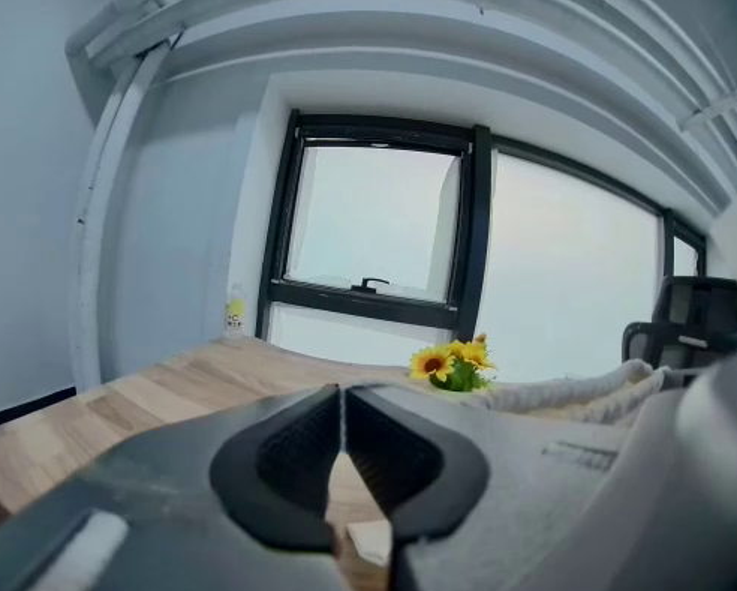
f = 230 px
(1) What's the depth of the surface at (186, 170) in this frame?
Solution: Approximately 656mm.
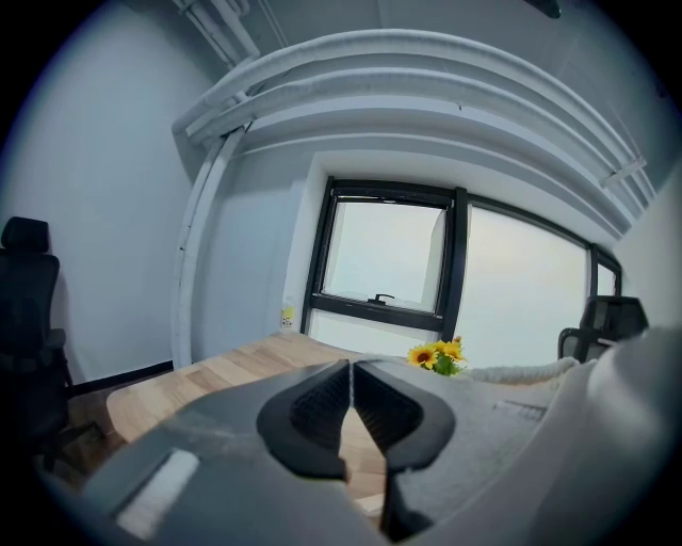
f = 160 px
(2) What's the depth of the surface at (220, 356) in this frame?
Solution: Approximately 432mm.
